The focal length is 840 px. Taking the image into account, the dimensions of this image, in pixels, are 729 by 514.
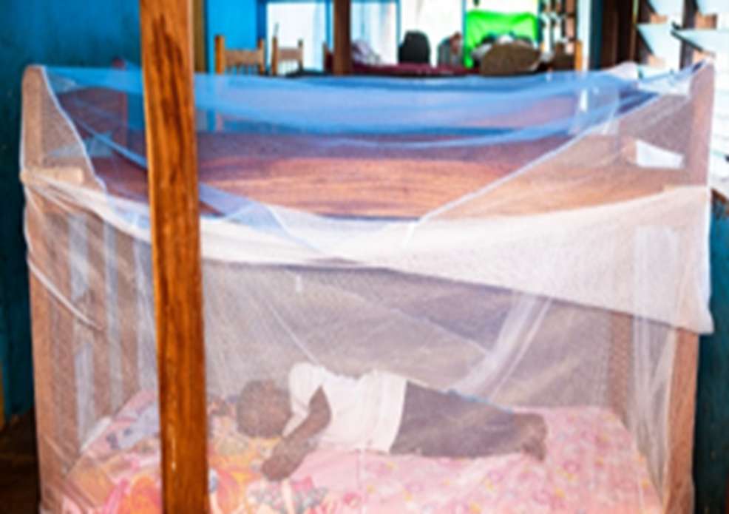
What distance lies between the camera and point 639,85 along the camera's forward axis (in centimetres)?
168

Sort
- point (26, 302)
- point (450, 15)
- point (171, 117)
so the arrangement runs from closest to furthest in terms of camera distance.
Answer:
point (171, 117)
point (26, 302)
point (450, 15)

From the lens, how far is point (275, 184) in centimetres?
162

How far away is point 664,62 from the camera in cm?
346

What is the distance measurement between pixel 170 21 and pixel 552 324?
910 millimetres

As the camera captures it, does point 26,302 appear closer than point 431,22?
Yes

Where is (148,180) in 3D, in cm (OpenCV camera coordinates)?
(-43, -15, 166)

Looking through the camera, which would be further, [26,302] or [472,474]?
[26,302]

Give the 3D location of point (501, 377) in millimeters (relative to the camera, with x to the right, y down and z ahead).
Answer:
(271, 238, 1663)

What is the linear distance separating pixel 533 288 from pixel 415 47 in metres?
5.21

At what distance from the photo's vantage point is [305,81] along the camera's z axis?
167 cm

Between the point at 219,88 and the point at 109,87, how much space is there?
230 millimetres

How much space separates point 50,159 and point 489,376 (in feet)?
3.22

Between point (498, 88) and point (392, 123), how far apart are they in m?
0.38

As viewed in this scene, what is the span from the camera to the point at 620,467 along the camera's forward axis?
67.5 inches

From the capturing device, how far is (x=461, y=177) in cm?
160

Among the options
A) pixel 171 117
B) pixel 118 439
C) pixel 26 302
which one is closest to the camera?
pixel 171 117

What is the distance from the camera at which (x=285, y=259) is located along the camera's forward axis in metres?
1.60

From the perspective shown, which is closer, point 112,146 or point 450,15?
point 112,146

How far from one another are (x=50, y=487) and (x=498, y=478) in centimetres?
97

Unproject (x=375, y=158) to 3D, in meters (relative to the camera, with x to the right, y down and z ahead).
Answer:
(0.02, -0.19, 1.61)

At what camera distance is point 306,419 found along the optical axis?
169 cm

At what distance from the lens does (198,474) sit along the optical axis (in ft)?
5.40
